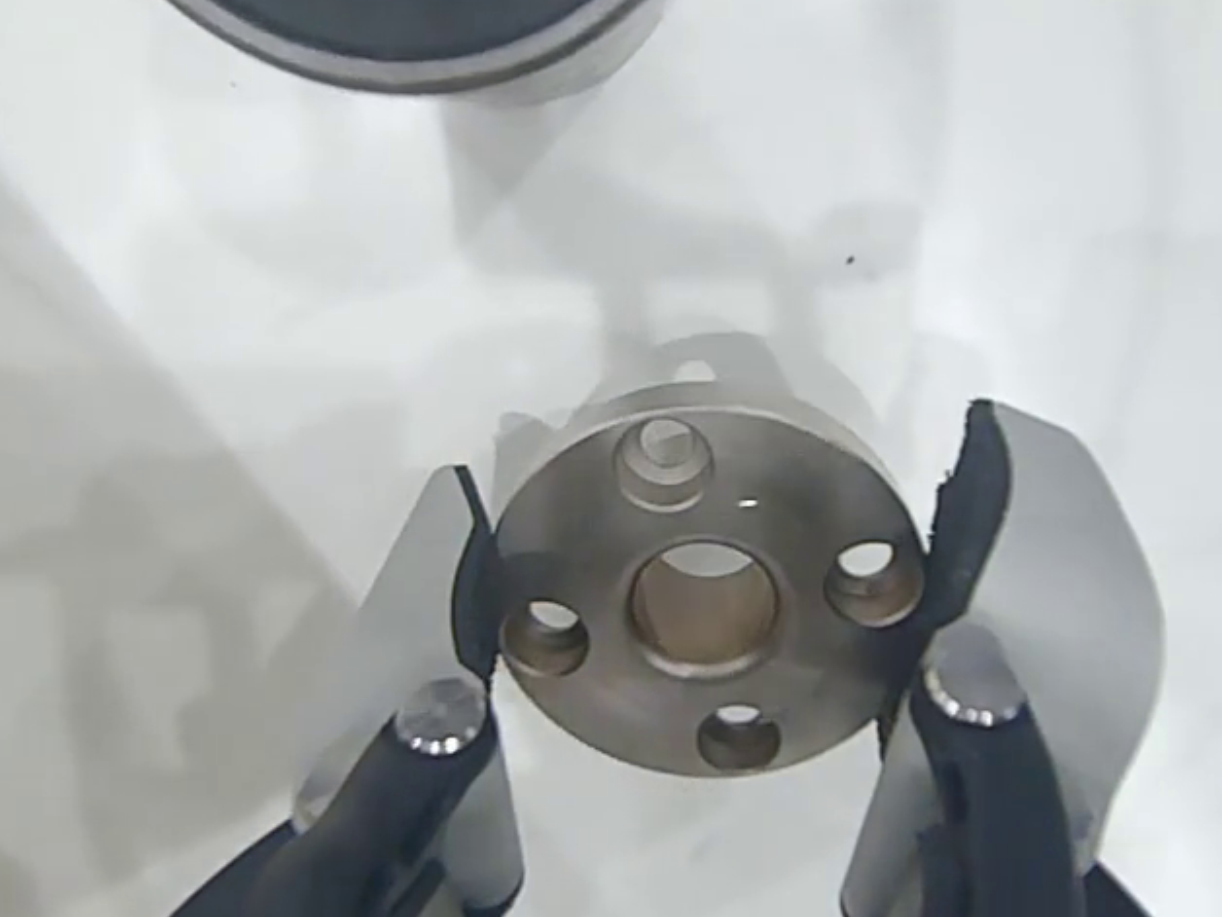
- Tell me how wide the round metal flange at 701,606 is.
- 51 millimeters
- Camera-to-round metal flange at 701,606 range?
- 120 millimeters
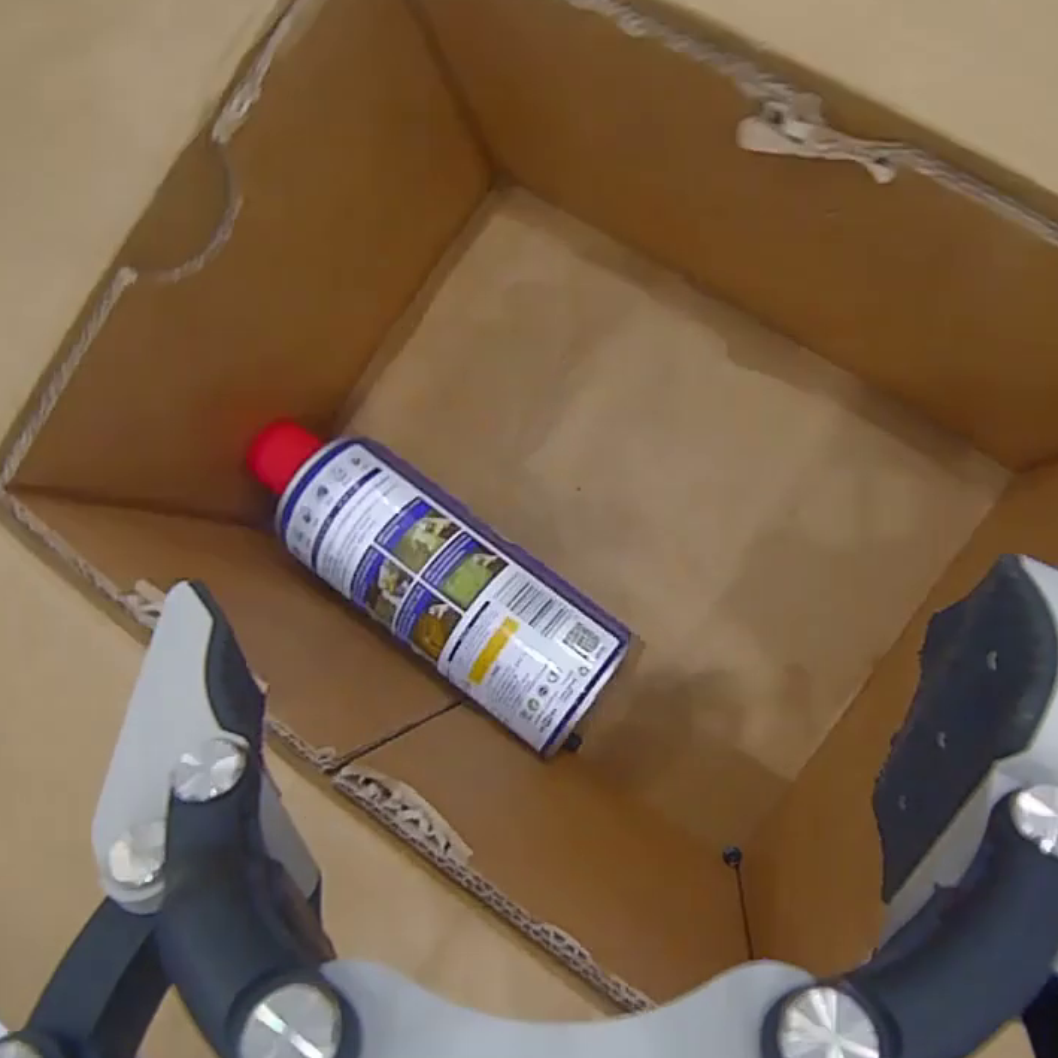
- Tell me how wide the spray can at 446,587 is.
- 60 millimeters
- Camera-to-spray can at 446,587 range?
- 289 millimeters
